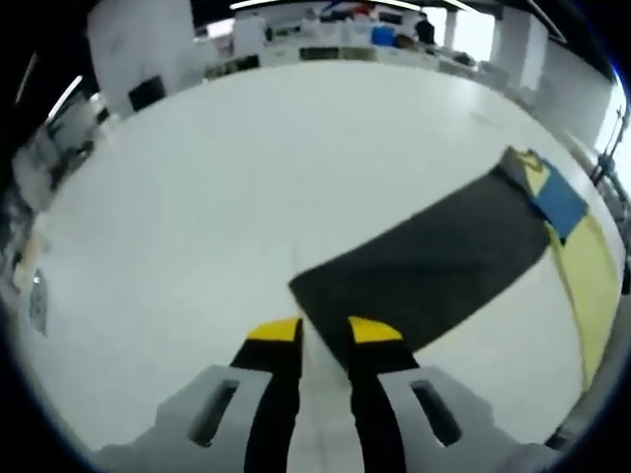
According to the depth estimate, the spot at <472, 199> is 7.4 in from the camera.
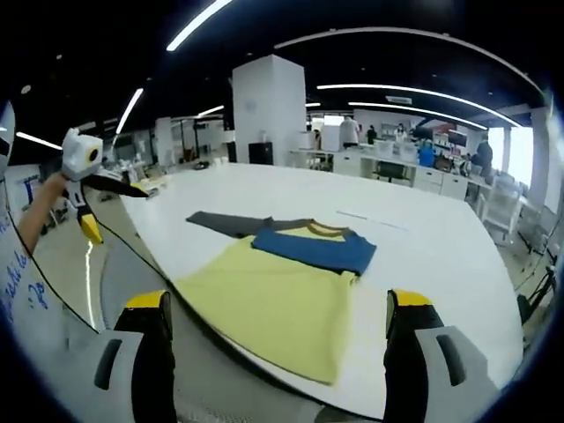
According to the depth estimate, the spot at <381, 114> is 211.0 in from the camera.
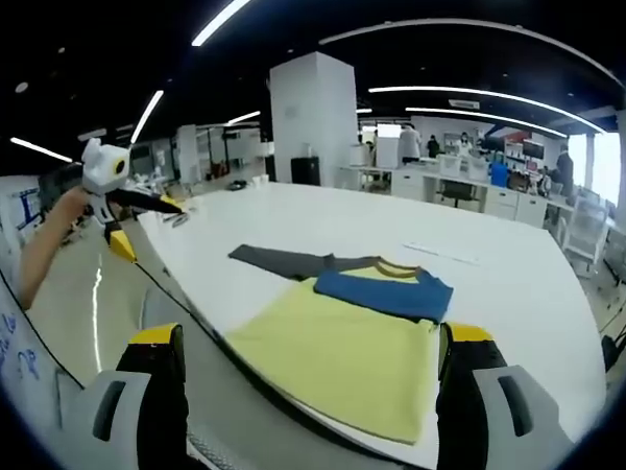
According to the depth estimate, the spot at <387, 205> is 43.6 in from the camera.
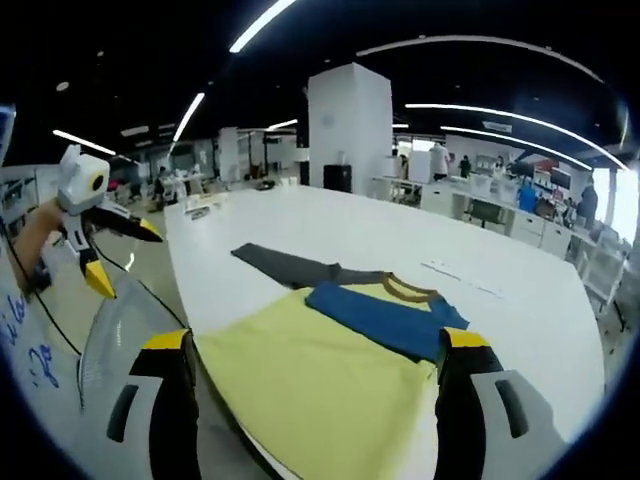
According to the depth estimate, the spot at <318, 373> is 10.4 in from the camera.
